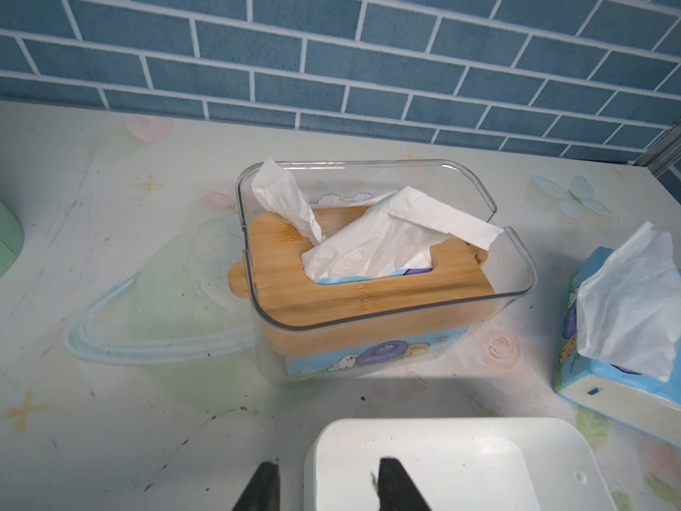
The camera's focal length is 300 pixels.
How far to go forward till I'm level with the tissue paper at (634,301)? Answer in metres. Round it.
The tissue paper at (634,301) is 0.15 m ahead.
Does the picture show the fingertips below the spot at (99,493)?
No.
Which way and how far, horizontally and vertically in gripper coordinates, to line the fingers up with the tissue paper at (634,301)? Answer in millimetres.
Shift 241 mm to the right and 27 mm down.
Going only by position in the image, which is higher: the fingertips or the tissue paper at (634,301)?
In the image, the tissue paper at (634,301) appears higher than the fingertips.
